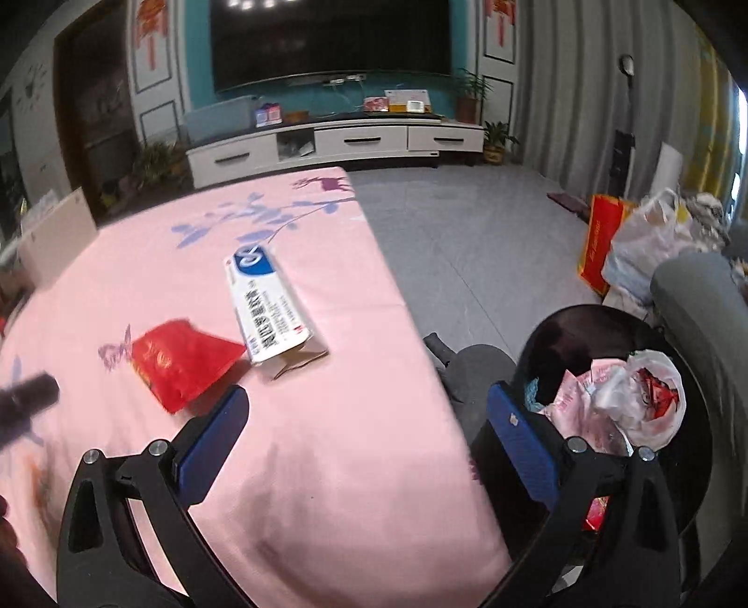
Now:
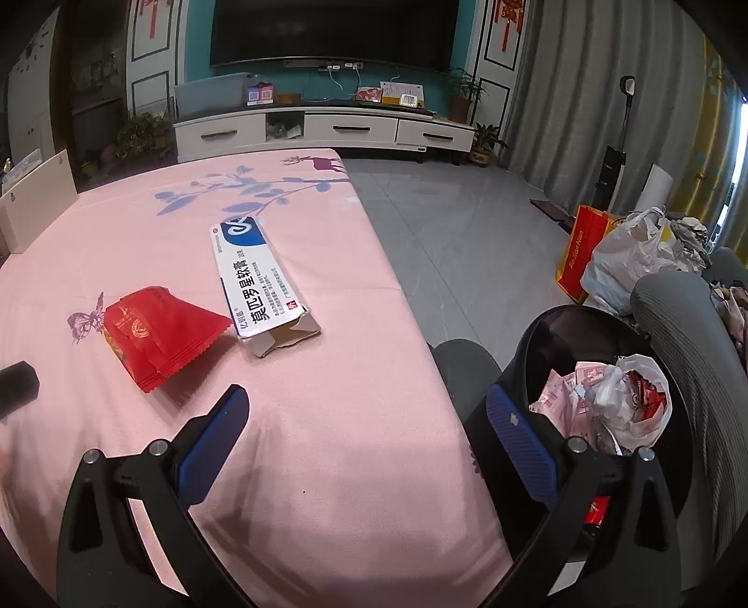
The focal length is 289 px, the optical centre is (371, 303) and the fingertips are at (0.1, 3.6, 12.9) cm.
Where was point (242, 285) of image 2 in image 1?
[254, 314]
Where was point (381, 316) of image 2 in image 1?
[385, 334]
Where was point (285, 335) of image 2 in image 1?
[295, 357]
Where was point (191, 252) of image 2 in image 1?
[208, 284]
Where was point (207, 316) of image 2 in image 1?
[224, 344]
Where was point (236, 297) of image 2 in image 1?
[249, 325]
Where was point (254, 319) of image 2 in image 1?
[265, 344]
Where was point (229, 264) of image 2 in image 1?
[242, 295]
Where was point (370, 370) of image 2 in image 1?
[373, 386]
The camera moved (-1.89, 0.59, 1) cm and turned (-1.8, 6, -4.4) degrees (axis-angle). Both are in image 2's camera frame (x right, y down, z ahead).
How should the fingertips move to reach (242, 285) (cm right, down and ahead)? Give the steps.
In image 1: (254, 314)
Lens distortion: small
Without the rotation = (254, 314) rotated by (1.8, -6, 4.4) degrees = (217, 295)
Shift in x = 217 - 242 = -25 px
Pixels from centre = 217 - 371 = -154 px
Depth = (focal length * move right - pixels from centre * move ahead) / shift = (289 * (-1.89) - (-154) * 1) / (-25) = (-546.21 - (-154)) / (-25) = -392.21 / (-25) = 15.7 cm
Right of the camera ≈ -7.5 cm
Down from the camera ≈ -1.0 cm
From the fingertips = (right, down, depth) - fingertips = (-7.5, -1.0, 15.7) - (0.1, 3.6, 12.9) = (-7.6, -4.6, 2.8) cm
Would the fingertips close on that exact spot? no
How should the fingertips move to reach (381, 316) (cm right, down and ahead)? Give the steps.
In image 1: (385, 334)
Lens distortion: small
Without the rotation = (385, 334) rotated by (1.8, -6, 4.4) degrees = (353, 325)
Shift in x = 353 - 381 = -28 px
Pixels from centre = 353 - 371 = -18 px
Depth = (focal length * move right - pixels from centre * move ahead) / shift = (289 * (-1.89) - (-18) * 1) / (-28) = (-546.21 - (-18)) / (-28) = -528.21 / (-28) = 18.9 cm
Right of the camera = (x - centre x) * depth / focal length = (381 - 371) * 18.9 / 289 = 0.7 cm
Down from the camera = (y - centre y) * depth / focal length = (316 - 303) * 18.9 / 289 = 0.9 cm
From the fingertips = (right, down, depth) - fingertips = (0.7, 0.9, 18.9) - (0.1, 3.6, 12.9) = (0.6, -2.7, 6.0) cm
Would the fingertips close on that exact spot? no
